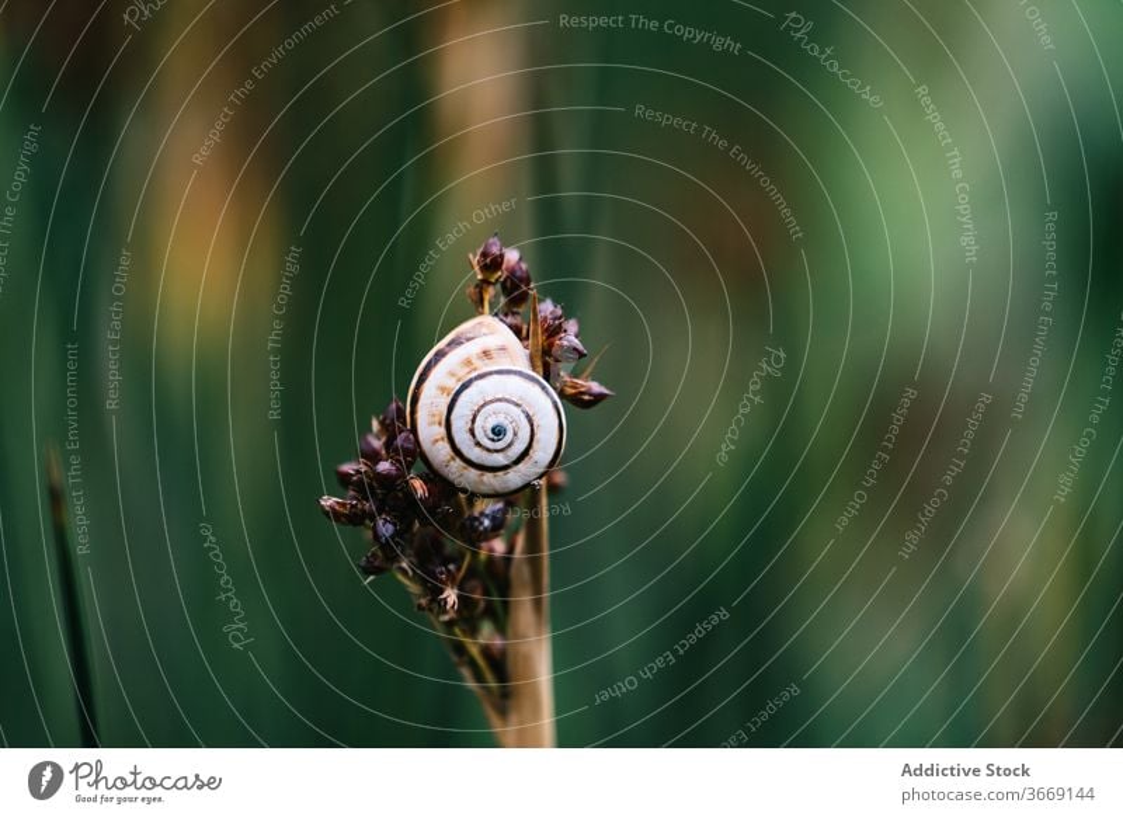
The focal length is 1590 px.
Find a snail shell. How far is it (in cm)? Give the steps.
Pixel: (484, 412)
Edges: (452, 330), (517, 490)
Size in the image = √((517 − 452)² + (490 − 330)²) = 173 px
Actual size ≈ 1.6 cm
Distance from the camera = focal length × actual size / size in the image = 1590 × 1.6 / 173 = 14.7 cm
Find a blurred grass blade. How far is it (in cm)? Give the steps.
Pixel: (72, 602)
Edges: (49, 445), (91, 746)
Size in the image = √((91 − 49)² + (746 − 445)²) = 304 px
Actual size ≈ 3.2 cm
Distance from the camera = focal length × actual size / size in the image = 1590 × 3.2 / 304 = 16.7 cm
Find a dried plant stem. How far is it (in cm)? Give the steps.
Pixel: (529, 635)
Edges: (527, 744), (543, 483)
Size in the image = √((543 − 527)² + (744 − 483)²) = 261 px
Actual size ≈ 2.3 cm
Distance from the camera = focal length × actual size / size in the image = 1590 × 2.3 / 261 = 14.0 cm
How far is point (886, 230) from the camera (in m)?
0.18
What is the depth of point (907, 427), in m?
0.18
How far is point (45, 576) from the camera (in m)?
0.17
